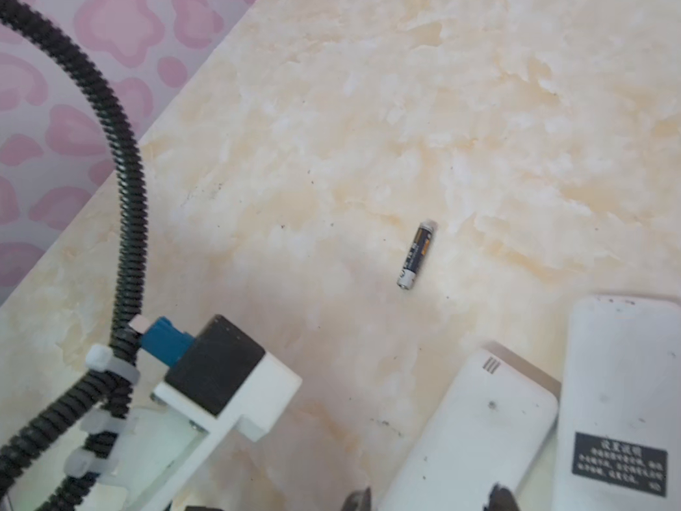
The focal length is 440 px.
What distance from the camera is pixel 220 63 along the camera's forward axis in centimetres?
52.5

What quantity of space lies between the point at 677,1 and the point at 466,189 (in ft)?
0.606

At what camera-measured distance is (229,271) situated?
37.4 centimetres

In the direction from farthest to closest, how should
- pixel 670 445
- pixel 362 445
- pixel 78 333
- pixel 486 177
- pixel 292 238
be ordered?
pixel 78 333 → pixel 292 238 → pixel 486 177 → pixel 362 445 → pixel 670 445

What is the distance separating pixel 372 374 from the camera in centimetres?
26.8

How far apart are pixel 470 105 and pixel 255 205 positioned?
0.194m

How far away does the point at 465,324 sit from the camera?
24.8cm

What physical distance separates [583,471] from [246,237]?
29.3 centimetres

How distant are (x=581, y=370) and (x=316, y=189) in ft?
0.784

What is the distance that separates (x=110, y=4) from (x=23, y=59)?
0.103 metres

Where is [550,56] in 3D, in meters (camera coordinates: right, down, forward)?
(0.152, -0.135, 0.295)

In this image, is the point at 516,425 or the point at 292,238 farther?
the point at 292,238

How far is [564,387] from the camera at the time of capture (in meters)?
0.192

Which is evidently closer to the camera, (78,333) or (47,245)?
(78,333)

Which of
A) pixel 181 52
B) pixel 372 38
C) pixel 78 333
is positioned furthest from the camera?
pixel 181 52

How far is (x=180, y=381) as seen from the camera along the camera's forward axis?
0.182 m

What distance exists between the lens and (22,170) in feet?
1.872

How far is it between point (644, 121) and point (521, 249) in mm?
106

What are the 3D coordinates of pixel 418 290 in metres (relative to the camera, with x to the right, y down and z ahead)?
(0.051, 0.021, 0.274)

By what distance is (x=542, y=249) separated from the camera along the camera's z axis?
0.242 meters

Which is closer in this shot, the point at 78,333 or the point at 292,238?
the point at 292,238

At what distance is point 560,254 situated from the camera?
0.768ft

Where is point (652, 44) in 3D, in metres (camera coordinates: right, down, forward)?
(0.205, -0.130, 0.256)
